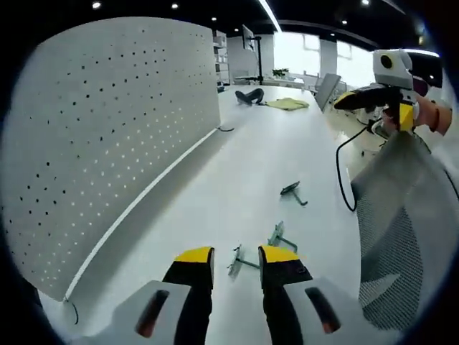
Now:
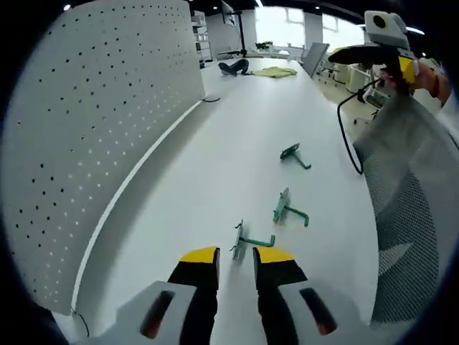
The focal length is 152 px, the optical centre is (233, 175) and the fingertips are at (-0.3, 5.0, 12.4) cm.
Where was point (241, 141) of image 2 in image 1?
[248, 174]
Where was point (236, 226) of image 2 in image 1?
[234, 249]
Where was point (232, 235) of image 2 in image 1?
[230, 255]
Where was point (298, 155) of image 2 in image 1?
[297, 192]
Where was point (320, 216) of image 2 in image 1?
[309, 247]
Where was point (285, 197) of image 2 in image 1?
[279, 229]
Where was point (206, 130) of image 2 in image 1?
[218, 160]
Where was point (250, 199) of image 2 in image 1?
[249, 227]
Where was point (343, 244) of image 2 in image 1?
[327, 272]
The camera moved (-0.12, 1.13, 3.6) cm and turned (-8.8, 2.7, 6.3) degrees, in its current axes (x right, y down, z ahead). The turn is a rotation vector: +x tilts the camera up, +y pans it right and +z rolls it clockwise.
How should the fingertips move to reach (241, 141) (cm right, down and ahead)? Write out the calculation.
Same point in image 1: (248, 174)
Lens distortion: small
Corrected for the turn = (248, 174) rotated by (8.8, -2.7, -6.3) degrees = (239, 149)
Parallax in y = 149 − 141 = 8 px, too small to triangulate
Depth ≈ 27.9 cm
Right of the camera ≈ 1.5 cm
Down from the camera ≈ -6.4 cm
Offset = (right, down, depth) − fingertips = (1.5, -6.4, 27.9) − (-0.3, 5.0, 12.4) = (1.8, -11.4, 15.5) cm
Between the fingers? no
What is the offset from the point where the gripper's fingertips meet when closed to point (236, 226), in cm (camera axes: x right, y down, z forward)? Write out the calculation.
Same point in image 1: (234, 249)
Lens distortion: small
Corrected for the turn = (234, 249) rotated by (8.8, -2.7, -6.3) degrees = (233, 222)
Parallax in y = 222 − 226 = -4 px, too small to triangulate
Depth ≈ 16.3 cm
Right of the camera ≈ 0.3 cm
Down from the camera ≈ 5.7 cm
Offset = (right, down, depth) − fingertips = (0.3, 5.7, 16.3) − (-0.3, 5.0, 12.4) = (0.6, 0.7, 3.9) cm
Between the fingers? no
